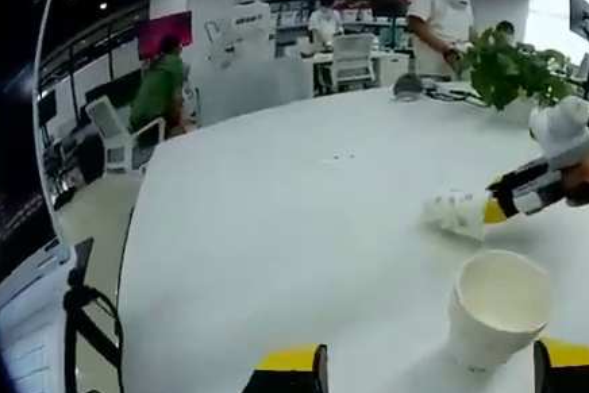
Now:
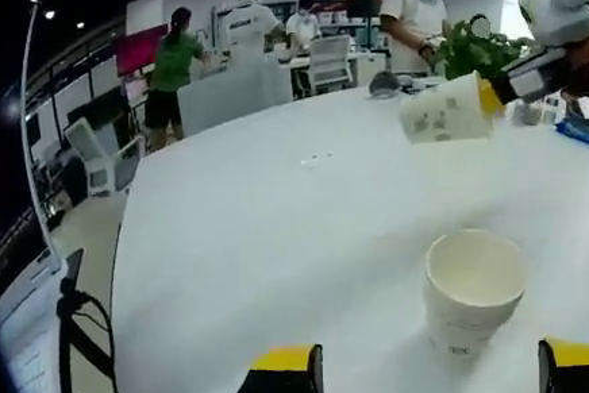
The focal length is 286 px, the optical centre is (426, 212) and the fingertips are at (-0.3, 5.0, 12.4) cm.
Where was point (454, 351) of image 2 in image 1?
[473, 370]
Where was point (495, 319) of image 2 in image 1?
[516, 342]
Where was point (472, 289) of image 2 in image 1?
[498, 312]
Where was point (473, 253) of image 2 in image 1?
[503, 277]
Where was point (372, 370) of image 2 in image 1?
[388, 383]
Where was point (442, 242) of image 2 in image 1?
[473, 263]
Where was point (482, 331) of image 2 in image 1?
[503, 353]
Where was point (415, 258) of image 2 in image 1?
[437, 272]
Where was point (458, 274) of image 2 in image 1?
[486, 297]
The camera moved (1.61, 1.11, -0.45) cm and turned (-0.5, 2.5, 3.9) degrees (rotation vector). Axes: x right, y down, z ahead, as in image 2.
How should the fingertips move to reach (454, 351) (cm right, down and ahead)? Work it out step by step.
Match in image 1: (473, 370)
Lens distortion: too large to triangulate
Depth ≈ 22.4 cm
Right of the camera ≈ 2.4 cm
Down from the camera ≈ 11.9 cm
Offset = (right, down, depth) - fingertips = (2.4, 11.9, 22.4) - (-0.3, 5.0, 12.4) = (2.7, 6.9, 10.0) cm
If I closed now, would that point be between the fingertips? no
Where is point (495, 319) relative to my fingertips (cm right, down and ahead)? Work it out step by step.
Match in image 1: (516, 342)
Lens distortion: too large to triangulate
Depth ≈ 18.1 cm
Right of the camera ≈ 4.7 cm
Down from the camera ≈ 7.3 cm
Offset = (right, down, depth) - fingertips = (4.7, 7.3, 18.1) - (-0.3, 5.0, 12.4) = (5.0, 2.3, 5.7) cm
If I closed now, would that point be between the fingertips? no
